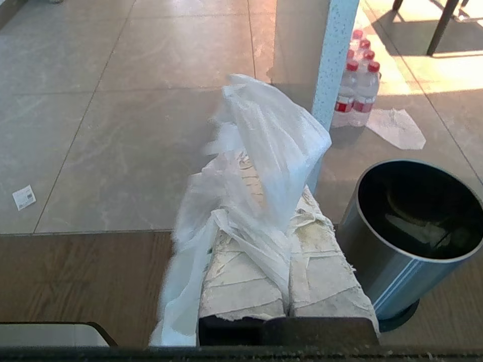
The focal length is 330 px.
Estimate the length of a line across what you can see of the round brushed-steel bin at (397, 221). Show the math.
Physical size ~ 19.4 cm
Edges: (361, 176), (443, 277)
Size in the image = sqrt((443 - 361)**2 + (277 - 176)**2) = 130 px
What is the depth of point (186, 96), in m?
1.187
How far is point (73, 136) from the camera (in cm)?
106.7
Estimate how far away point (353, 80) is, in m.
0.971
